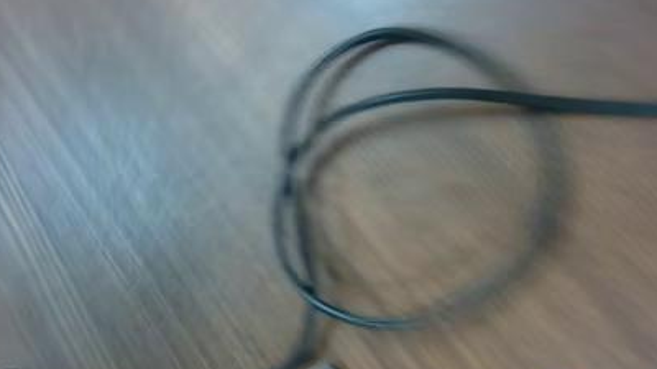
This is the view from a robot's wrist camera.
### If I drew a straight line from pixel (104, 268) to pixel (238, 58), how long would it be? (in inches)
4.5 in

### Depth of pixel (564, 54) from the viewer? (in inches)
6.3 in

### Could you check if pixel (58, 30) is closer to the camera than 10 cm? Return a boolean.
false

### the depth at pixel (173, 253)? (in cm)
22.1 cm

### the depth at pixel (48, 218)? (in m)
0.253 m

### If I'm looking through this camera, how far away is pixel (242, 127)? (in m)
0.205 m

